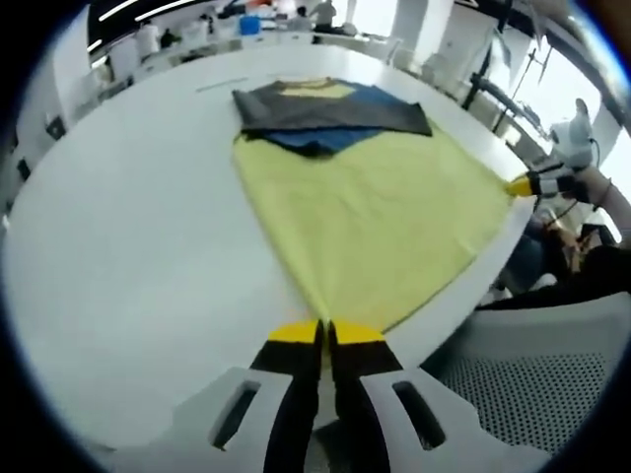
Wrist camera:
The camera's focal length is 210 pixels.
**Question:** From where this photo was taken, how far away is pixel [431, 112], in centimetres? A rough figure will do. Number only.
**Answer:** 37

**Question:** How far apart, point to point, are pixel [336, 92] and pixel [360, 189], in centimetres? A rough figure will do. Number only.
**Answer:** 27

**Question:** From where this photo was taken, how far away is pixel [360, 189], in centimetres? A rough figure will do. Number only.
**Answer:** 20

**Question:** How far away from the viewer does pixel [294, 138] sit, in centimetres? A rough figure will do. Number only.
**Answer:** 23

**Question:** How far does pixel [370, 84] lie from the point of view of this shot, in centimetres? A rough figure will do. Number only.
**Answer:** 41

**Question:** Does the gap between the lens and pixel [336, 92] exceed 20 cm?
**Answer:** yes

